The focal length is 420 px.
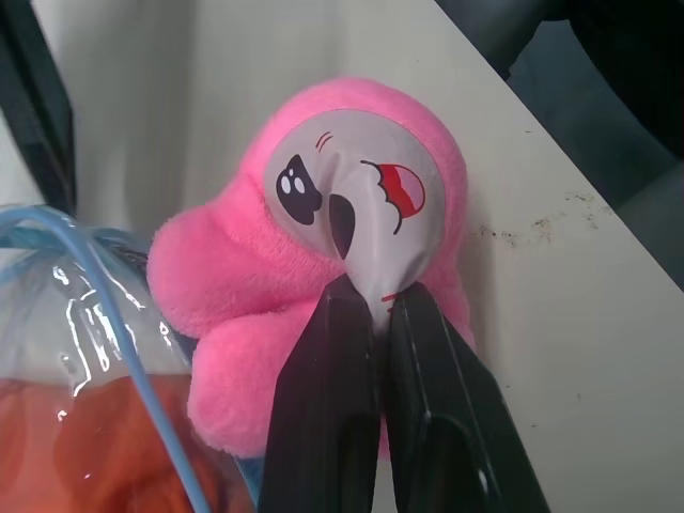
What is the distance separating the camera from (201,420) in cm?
9.1

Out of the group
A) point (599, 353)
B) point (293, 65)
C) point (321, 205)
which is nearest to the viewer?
point (321, 205)

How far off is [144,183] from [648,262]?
0.697 feet

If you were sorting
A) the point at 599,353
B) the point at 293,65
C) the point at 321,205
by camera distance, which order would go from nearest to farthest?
the point at 321,205 < the point at 599,353 < the point at 293,65

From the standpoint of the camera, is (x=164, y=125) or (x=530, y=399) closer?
(x=530, y=399)

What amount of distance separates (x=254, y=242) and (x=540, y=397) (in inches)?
4.22

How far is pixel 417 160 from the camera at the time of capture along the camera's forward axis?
92 mm

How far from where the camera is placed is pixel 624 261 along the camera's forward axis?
0.148 metres

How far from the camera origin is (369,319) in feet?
0.239

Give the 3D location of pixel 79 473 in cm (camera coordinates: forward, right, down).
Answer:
(14.6, -9.2, 7.6)

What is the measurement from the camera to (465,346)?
70 millimetres

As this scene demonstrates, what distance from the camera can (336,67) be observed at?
197mm

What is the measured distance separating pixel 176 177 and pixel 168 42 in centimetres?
8.4

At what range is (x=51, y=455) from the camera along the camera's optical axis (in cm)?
15.1

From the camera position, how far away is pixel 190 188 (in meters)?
0.194

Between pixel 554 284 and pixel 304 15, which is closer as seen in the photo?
pixel 554 284

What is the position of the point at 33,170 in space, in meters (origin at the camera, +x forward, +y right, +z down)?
(0.129, -0.096, -0.027)

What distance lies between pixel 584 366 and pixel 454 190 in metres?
0.087

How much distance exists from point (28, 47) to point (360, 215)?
11.8 cm

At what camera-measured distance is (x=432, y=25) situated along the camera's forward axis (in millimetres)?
194

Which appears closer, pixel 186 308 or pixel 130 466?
pixel 186 308

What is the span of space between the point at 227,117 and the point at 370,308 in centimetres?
15.8

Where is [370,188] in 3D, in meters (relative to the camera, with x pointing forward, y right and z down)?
(0.086, 0.006, -0.014)
